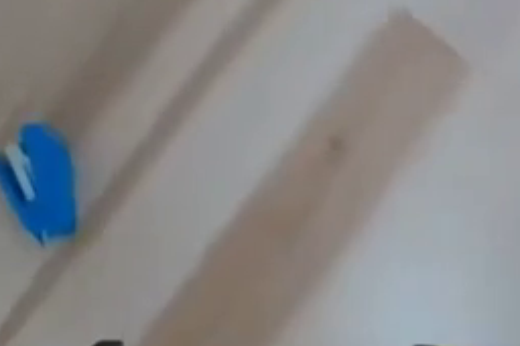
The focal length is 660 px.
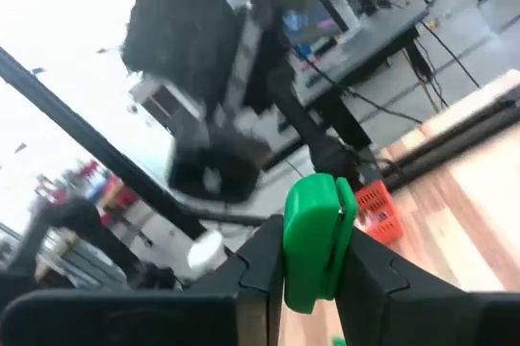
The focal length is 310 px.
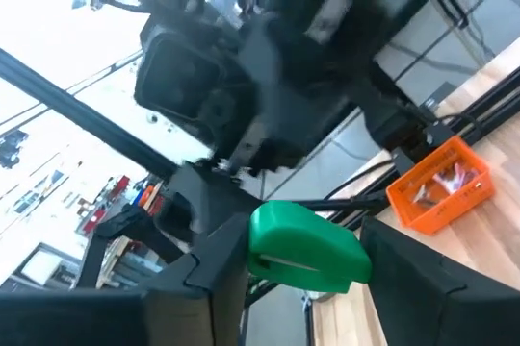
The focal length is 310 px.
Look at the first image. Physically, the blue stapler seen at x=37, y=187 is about 0.039 metres in length.
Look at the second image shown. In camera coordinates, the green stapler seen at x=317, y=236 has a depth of 0.080 metres.
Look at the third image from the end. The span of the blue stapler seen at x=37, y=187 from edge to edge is 0.025 metres.
